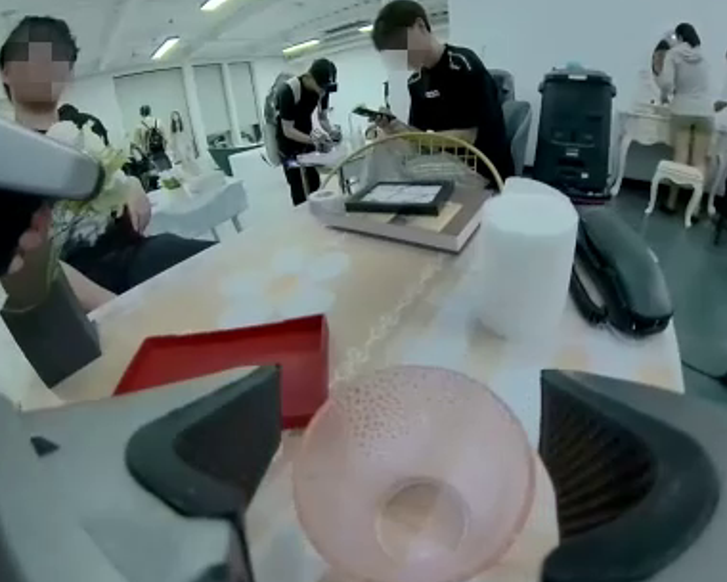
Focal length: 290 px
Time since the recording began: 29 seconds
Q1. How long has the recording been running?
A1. The recording has been running for 29 seconds.

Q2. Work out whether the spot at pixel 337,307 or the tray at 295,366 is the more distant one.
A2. the spot at pixel 337,307

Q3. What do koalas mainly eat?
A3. Eucalyptus leaves

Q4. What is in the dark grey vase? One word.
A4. Flowers

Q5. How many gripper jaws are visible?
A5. Two jaws

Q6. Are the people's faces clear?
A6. No, the faces of the nearest people have been pixelated.

